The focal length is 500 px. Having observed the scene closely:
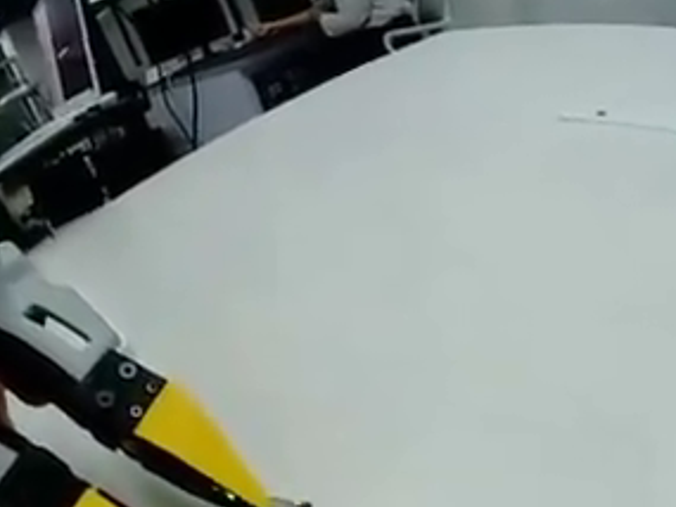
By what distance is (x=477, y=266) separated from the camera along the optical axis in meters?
0.249

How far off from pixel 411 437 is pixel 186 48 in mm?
2841

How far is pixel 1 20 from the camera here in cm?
335.7

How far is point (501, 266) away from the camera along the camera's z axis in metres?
0.244

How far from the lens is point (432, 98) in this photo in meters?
0.553

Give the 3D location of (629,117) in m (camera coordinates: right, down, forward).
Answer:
(0.257, -0.123, 0.374)

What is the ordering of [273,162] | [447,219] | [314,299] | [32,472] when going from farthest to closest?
[273,162], [447,219], [314,299], [32,472]

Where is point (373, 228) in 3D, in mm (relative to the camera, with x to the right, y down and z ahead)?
(22, -16, 314)

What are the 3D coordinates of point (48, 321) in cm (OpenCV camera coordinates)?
(-9.3, 2.0, 14.3)

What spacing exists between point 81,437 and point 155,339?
2.95 inches

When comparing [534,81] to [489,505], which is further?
[534,81]

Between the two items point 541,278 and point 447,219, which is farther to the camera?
point 447,219

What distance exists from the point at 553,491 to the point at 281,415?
111 mm

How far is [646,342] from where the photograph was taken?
17.4 cm

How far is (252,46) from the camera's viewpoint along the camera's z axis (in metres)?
2.273

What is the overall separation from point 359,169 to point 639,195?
0.221m

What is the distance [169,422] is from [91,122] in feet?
2.127

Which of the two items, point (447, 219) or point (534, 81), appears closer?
point (447, 219)

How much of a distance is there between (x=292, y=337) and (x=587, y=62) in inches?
21.78

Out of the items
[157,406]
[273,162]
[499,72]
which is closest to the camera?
[157,406]

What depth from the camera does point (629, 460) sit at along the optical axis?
0.439 ft

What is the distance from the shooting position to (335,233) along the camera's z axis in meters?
0.322

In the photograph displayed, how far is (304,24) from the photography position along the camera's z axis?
218.2 cm
